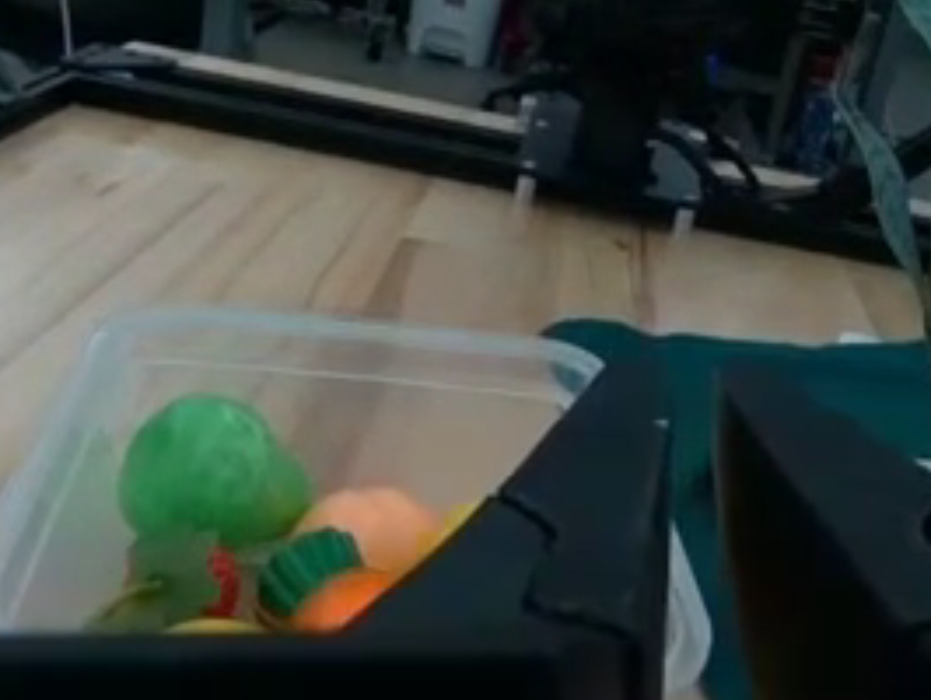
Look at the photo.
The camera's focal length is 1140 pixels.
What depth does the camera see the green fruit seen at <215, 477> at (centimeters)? Roughly 33.8cm from the viewpoint.
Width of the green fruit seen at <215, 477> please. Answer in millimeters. 54mm or so.
